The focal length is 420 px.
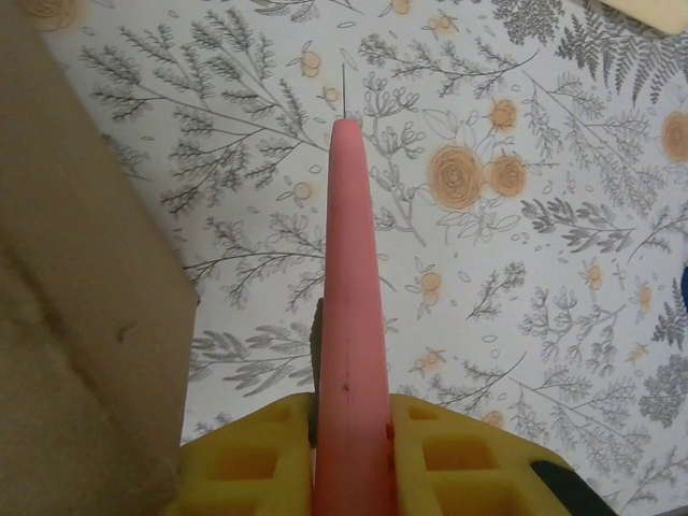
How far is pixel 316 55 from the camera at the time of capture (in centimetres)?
22.3

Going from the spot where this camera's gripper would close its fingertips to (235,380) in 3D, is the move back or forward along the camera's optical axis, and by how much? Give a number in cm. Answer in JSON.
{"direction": "forward", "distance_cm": 12.1}

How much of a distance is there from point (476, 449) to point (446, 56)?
0.241 m

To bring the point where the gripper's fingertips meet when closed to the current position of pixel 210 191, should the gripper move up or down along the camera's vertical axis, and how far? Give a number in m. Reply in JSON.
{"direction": "up", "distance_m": 0.068}

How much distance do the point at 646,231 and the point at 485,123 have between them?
170mm

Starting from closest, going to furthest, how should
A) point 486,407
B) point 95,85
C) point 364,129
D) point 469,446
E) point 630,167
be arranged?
1. point 469,446
2. point 95,85
3. point 364,129
4. point 486,407
5. point 630,167

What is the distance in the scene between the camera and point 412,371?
25.1cm

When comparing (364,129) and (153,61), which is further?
(364,129)

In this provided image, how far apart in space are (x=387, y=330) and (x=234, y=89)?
0.504 ft

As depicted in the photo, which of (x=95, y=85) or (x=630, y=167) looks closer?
(x=95, y=85)

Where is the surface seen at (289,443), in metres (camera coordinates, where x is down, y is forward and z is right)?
(0.031, 0.071, -0.010)

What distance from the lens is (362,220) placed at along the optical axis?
3.84 inches

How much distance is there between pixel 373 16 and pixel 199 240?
0.157 m

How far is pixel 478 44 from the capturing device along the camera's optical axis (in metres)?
0.260

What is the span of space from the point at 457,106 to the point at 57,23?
0.208 metres

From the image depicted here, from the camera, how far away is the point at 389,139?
24.1 centimetres

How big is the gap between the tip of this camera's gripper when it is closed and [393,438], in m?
0.019

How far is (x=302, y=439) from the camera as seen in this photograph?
0.237 feet

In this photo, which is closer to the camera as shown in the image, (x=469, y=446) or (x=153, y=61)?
(x=469, y=446)

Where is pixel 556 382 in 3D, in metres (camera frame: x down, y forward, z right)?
(0.088, 0.294, 0.148)

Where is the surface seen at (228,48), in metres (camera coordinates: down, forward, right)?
(-0.104, 0.207, -0.059)

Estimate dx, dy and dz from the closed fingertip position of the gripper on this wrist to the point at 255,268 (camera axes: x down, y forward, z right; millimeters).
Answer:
(-30, 122, -48)

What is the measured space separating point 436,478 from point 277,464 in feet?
0.080

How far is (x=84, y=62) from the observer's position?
185 mm

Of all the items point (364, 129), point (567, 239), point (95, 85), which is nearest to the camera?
point (95, 85)

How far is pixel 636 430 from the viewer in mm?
326

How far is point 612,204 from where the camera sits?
1.011 ft
